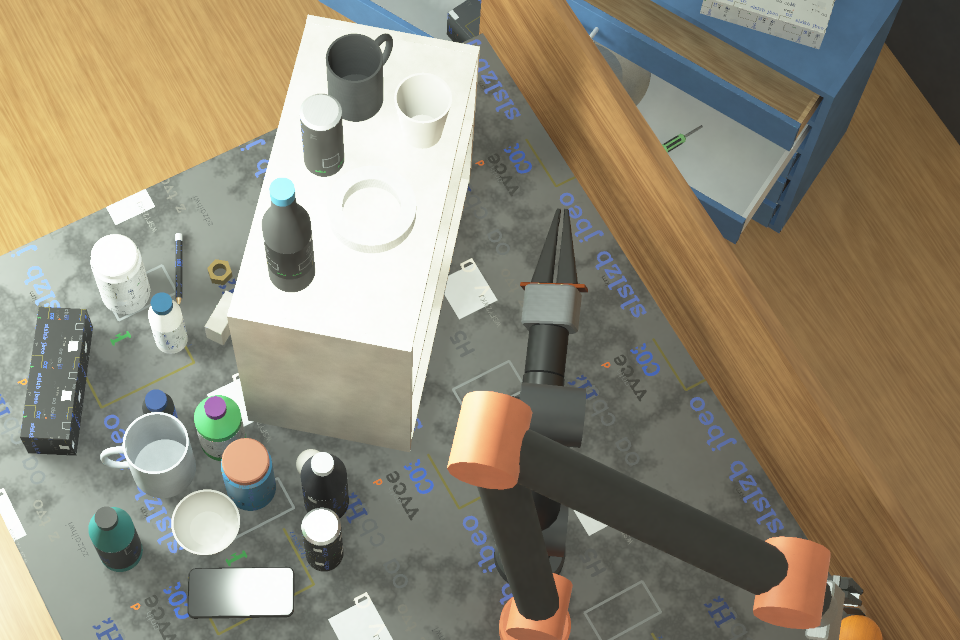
What's the distance to the box near <219, 320> from the camera position? Use m. Answer in JSON.

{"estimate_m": 2.85}

What's the distance to the mug near <156, 455> from the camera position? Use m. Answer in JSON.

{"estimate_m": 2.81}

What's the distance to the spot at <232, 454> from the camera position? Use m. Answer in JSON.

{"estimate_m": 2.68}

What's the distance to the pencil near <178, 268> from the camera position? Use m. Answer in JSON.

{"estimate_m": 2.92}

What's the distance to the can near <322, 135> from the camera position? Use m. Answer in JSON.

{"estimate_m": 2.46}

